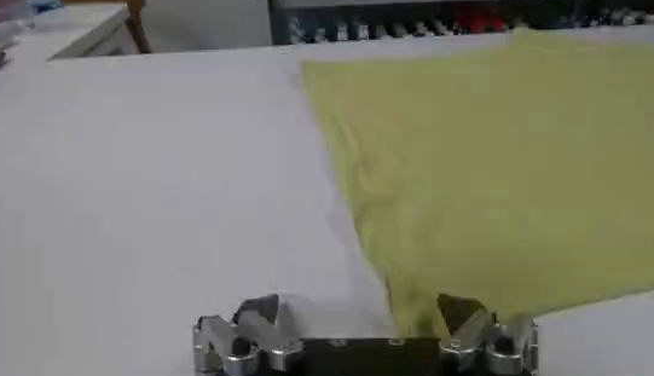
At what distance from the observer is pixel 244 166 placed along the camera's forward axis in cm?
35.6

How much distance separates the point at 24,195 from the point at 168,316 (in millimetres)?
202

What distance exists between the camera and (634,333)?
20.7 centimetres

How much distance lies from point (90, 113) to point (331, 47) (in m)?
0.34

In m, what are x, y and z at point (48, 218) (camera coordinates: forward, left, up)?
(0.309, 0.214, -0.023)

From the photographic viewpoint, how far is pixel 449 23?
4.786 feet

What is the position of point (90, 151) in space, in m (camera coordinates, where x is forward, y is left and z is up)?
(0.389, 0.228, 0.035)

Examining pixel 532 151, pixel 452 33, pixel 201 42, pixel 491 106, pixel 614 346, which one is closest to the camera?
pixel 614 346

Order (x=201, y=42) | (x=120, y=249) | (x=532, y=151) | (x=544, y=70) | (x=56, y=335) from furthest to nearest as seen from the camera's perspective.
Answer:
(x=201, y=42) → (x=544, y=70) → (x=532, y=151) → (x=120, y=249) → (x=56, y=335)

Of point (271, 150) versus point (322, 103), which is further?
point (322, 103)

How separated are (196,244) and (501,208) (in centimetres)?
22.2

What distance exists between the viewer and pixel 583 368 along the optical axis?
19.3cm

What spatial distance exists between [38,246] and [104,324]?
0.10m

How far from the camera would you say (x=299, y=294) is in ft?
0.78

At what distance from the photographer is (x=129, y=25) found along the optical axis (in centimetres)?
130.3

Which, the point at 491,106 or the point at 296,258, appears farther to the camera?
the point at 491,106

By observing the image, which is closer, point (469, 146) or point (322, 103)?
point (469, 146)

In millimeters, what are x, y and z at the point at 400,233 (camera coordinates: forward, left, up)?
(274, -51, -32)

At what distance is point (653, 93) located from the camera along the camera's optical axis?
1.452 feet

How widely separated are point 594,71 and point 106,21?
0.86m

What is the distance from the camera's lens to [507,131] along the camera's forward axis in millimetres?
385

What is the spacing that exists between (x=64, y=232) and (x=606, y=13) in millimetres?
1820

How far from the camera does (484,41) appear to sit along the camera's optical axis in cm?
60.8
